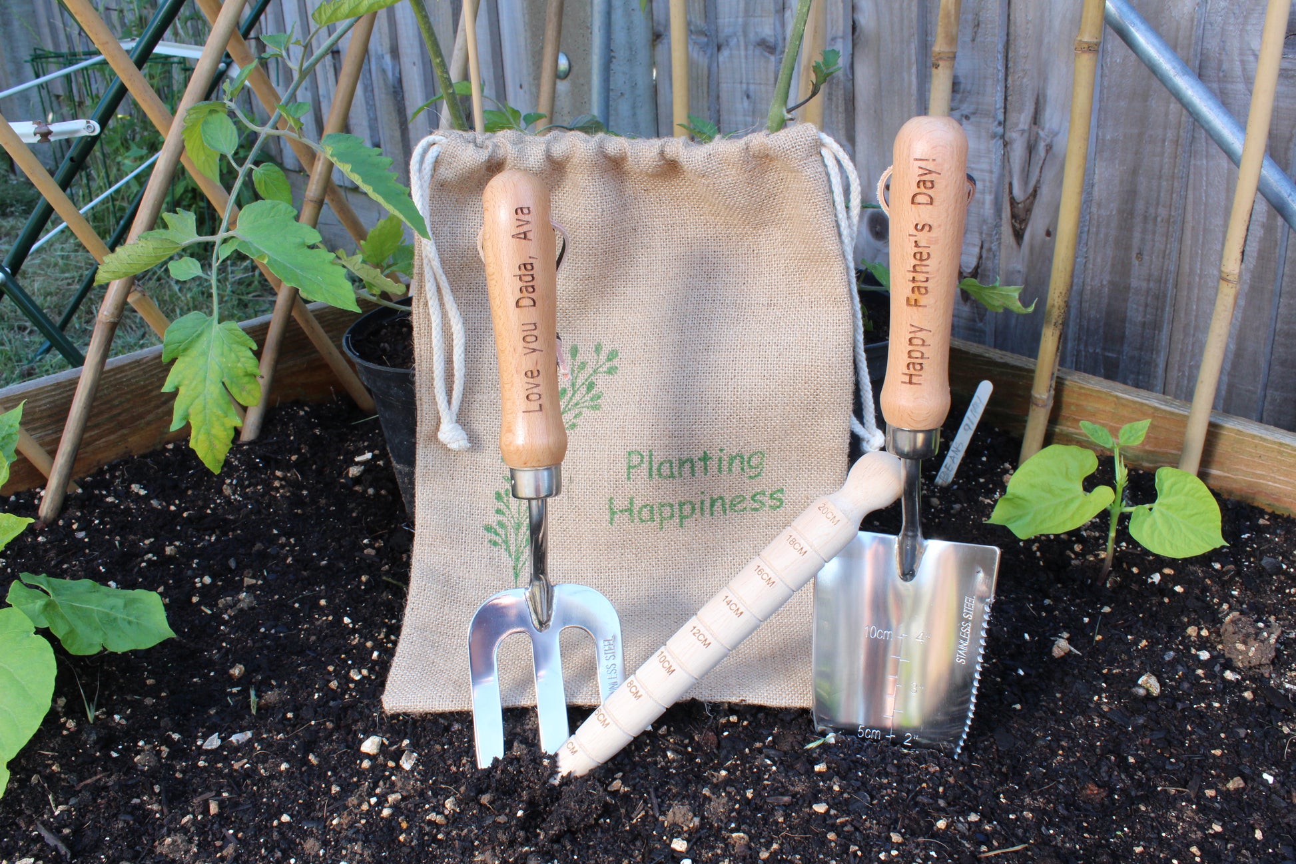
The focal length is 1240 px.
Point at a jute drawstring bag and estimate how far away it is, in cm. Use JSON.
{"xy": [638, 396], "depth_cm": 63.8}
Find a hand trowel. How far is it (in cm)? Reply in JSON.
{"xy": [908, 579], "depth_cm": 58.3}
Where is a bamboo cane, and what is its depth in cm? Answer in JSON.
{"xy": [309, 218], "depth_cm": 77.9}
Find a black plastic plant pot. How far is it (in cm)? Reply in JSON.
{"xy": [389, 398], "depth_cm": 69.2}
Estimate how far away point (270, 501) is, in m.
0.764
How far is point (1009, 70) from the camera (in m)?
0.808
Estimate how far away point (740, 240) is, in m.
0.625
